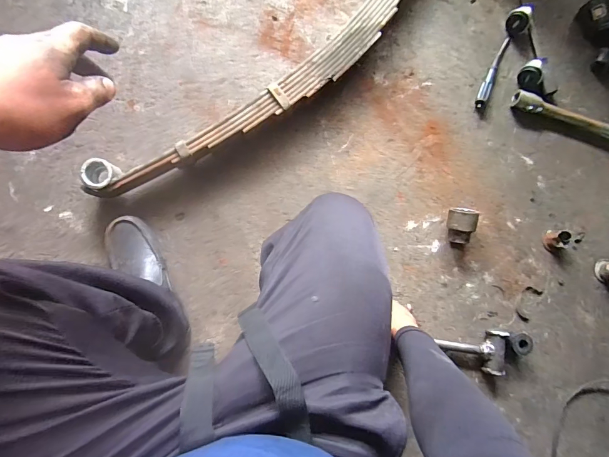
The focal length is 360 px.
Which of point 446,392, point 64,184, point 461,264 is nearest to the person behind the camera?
point 446,392

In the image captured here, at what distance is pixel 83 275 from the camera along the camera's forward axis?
20.56 inches

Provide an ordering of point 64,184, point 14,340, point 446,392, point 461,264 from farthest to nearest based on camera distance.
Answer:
1. point 461,264
2. point 64,184
3. point 446,392
4. point 14,340

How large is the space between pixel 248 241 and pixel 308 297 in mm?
341

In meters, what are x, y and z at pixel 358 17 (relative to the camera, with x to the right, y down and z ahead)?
(0.120, -0.463, 0.783)

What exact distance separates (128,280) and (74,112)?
0.356 m

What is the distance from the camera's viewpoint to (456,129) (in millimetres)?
843

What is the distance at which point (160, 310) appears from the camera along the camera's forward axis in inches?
24.20

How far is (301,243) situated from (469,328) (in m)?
0.540

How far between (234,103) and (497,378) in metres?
0.892

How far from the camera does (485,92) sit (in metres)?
0.850

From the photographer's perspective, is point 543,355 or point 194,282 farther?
point 543,355

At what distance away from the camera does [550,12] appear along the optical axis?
884 mm

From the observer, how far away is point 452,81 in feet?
2.793

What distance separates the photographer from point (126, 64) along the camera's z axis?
81.2cm

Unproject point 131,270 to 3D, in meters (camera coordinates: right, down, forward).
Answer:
(-0.339, 0.082, 0.703)

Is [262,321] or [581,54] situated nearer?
[262,321]

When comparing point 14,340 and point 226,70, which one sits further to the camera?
point 226,70

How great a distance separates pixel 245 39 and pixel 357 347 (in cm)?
72.6

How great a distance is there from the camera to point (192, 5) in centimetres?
82.3

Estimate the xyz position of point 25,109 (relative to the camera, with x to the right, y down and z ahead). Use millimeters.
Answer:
(-195, -83, 252)

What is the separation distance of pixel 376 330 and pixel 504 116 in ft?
2.216

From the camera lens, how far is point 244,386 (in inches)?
15.86
